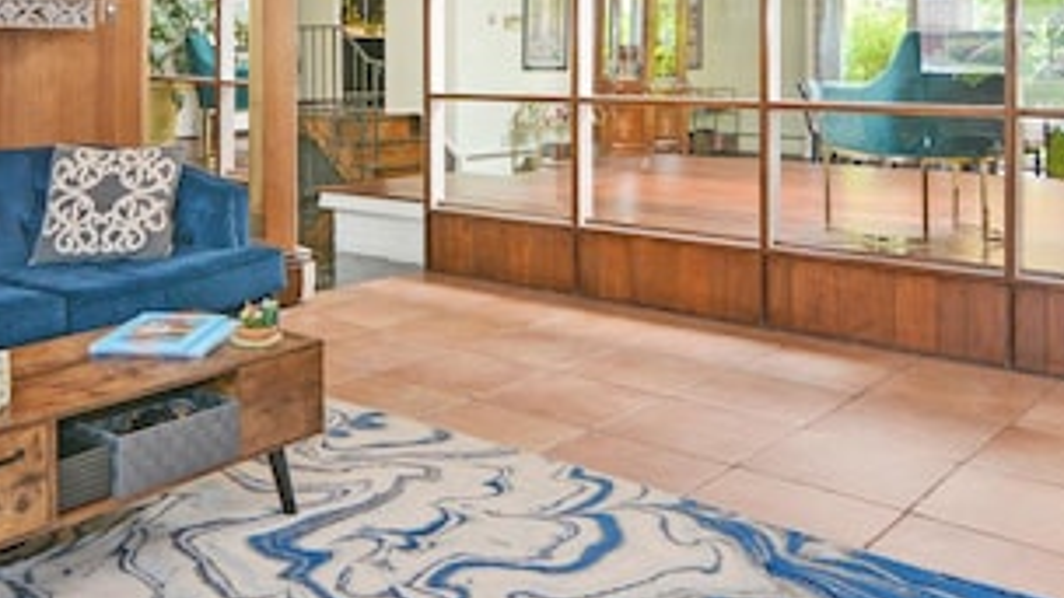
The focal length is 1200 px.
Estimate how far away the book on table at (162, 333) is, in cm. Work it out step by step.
Edge pixels: (96, 338), (231, 338)
Real span ~ 34.2 cm
Span in the image = 231 - 96 = 135 px
Distance from the camera = focal length * real span / span in the image = 1200 * 34.2 / 135 = 304.0 cm
